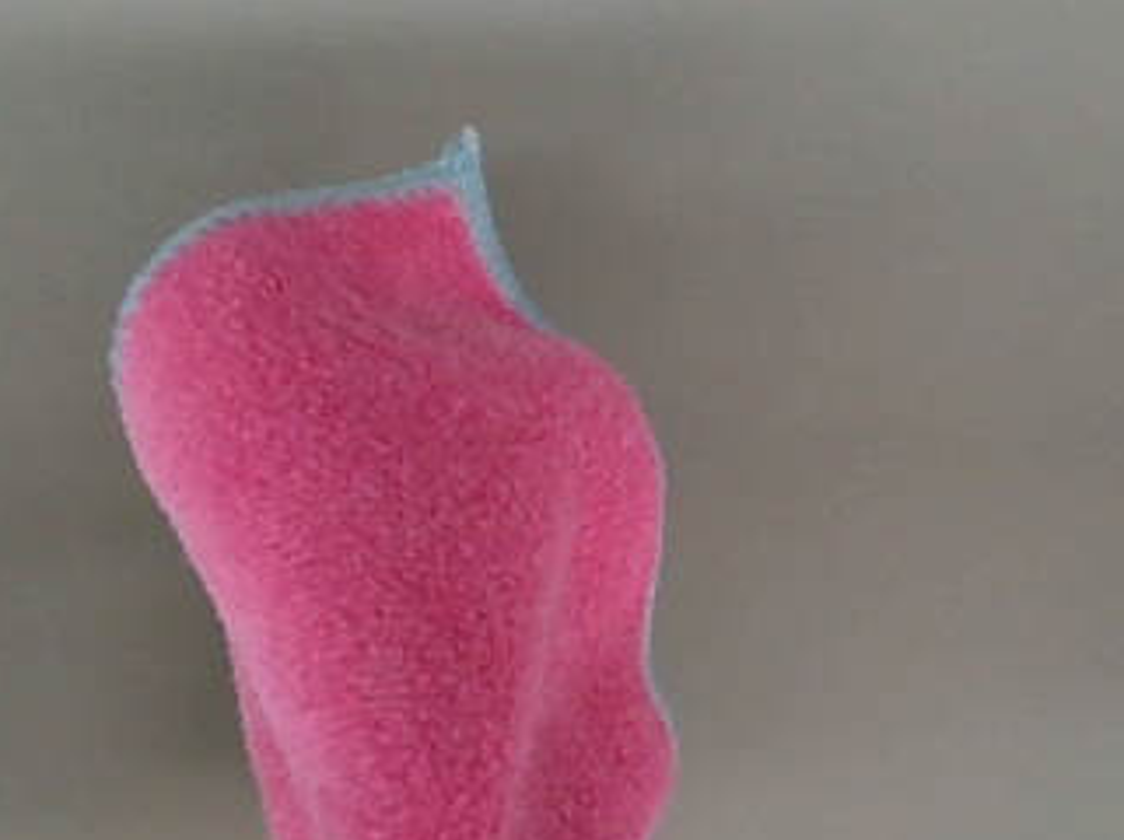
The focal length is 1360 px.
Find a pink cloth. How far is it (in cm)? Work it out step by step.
Position in the image: (411, 484)
Opposite edges: (236, 665), (651, 581)
Span in pixels = sqrt((651 - 236)^2 + (665 - 581)^2) = 423 px
Physical span ≈ 5.7 cm
Depth = focal length * physical span / span in pixels = 1360 * 5.7 / 423 = 18.3 cm
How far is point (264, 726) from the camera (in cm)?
16.9
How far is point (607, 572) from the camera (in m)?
0.181
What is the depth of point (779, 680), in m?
0.492
